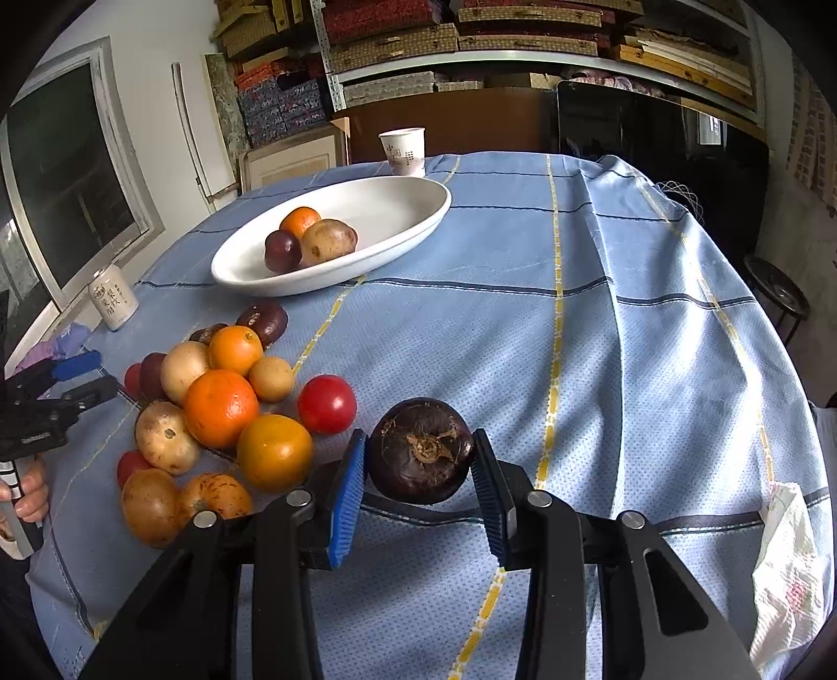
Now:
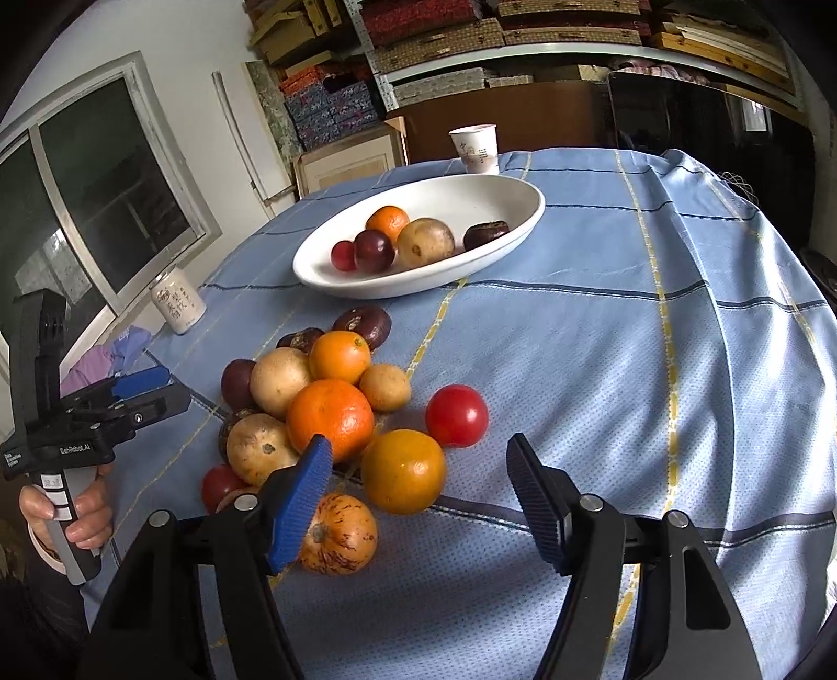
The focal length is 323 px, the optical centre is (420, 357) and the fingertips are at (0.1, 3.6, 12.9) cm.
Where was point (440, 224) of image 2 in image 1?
[341, 225]
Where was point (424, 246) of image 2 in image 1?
[323, 247]
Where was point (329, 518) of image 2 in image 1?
[208, 494]
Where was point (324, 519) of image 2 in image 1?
[204, 495]
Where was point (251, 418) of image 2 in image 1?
[157, 405]
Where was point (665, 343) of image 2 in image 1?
[554, 338]
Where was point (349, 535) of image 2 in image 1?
[223, 510]
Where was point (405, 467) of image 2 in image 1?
[267, 447]
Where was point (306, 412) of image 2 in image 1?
[197, 400]
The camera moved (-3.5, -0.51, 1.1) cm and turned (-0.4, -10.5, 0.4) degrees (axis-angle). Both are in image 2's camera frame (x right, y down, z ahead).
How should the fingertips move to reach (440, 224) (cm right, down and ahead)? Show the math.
Match in image 1: (341, 225)
Lens distortion: too large to triangulate
Depth by eye ≈ 23.6 cm
Right of the camera ≈ 1.5 cm
Down from the camera ≈ -10.3 cm
From the fingertips = (right, down, depth) − fingertips = (1.5, -10.3, 23.6) − (0.1, 3.6, 12.9) = (1.4, -13.9, 10.7) cm
Between the fingers? no
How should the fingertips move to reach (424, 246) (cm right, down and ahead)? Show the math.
Match in image 1: (323, 247)
Lens distortion: too large to triangulate
Depth by eye ≈ 23.3 cm
Right of the camera ≈ 0.3 cm
Down from the camera ≈ -8.3 cm
From the fingertips = (right, down, depth) − fingertips = (0.3, -8.3, 23.3) − (0.1, 3.6, 12.9) = (0.2, -11.9, 10.4) cm
Between the fingers? no
